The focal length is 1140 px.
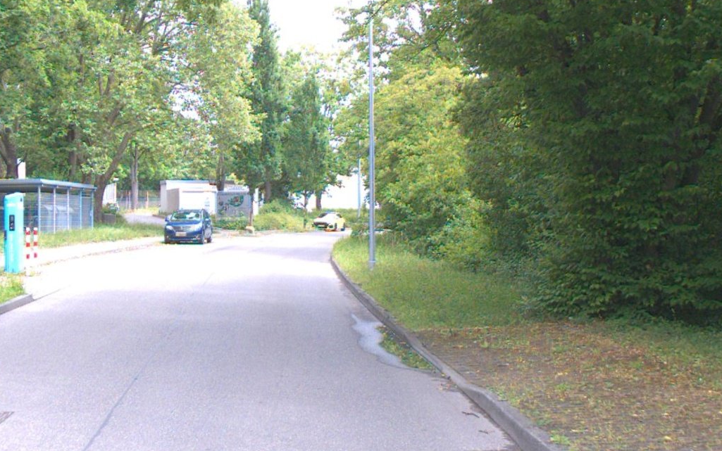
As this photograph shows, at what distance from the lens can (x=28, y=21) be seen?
3583 cm

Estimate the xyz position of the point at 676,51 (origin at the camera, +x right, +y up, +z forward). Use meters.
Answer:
(3.33, 1.76, 12.26)

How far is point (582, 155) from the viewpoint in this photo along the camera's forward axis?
553 inches

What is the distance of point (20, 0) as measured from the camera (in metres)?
35.1

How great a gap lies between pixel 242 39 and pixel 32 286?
1527 inches

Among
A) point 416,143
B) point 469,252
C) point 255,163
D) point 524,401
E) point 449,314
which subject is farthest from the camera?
point 255,163

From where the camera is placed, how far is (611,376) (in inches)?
402

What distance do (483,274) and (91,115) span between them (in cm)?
3585

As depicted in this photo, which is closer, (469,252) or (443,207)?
(469,252)

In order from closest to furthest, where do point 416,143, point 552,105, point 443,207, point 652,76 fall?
point 652,76, point 552,105, point 443,207, point 416,143

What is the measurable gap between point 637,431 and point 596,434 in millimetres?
320

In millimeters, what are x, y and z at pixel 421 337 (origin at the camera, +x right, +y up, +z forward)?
(742, -1321, 14147)

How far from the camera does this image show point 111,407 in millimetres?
8877

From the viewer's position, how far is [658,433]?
7.60 meters

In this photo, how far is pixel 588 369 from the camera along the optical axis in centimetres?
1072

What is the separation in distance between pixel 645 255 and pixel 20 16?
2556cm

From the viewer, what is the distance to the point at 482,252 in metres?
27.7

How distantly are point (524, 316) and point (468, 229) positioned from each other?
44.4ft

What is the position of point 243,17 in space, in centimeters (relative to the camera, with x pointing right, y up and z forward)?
(-610, 1032, 5872)

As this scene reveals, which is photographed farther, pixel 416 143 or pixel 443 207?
pixel 416 143

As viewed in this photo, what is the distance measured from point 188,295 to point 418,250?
14085 mm

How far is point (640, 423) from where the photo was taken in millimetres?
7912

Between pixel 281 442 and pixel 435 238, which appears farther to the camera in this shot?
pixel 435 238
